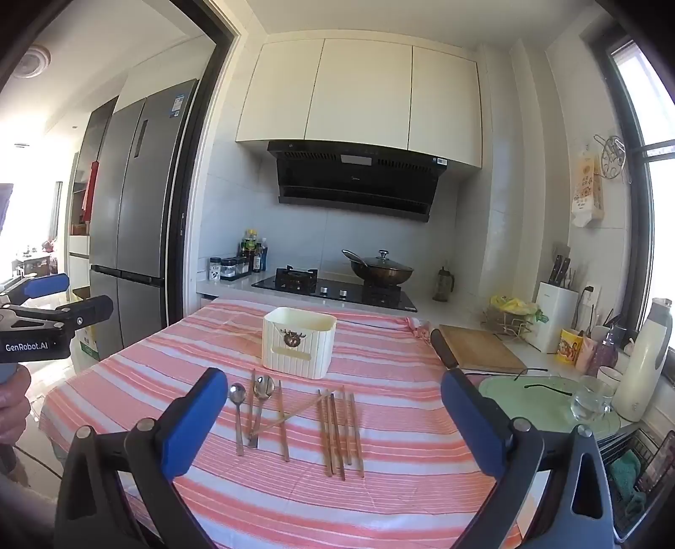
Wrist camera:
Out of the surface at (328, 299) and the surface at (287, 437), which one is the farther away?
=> surface at (328, 299)
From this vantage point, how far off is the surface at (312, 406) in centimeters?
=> 48.4
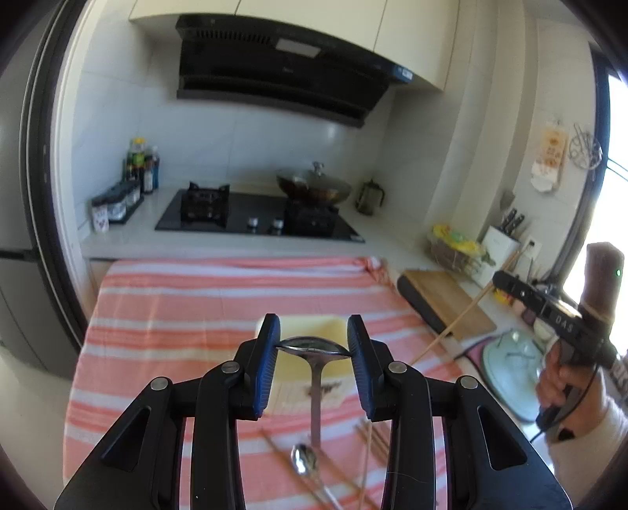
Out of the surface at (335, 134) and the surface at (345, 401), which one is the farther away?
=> surface at (335, 134)
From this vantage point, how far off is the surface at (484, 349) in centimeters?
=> 49.5
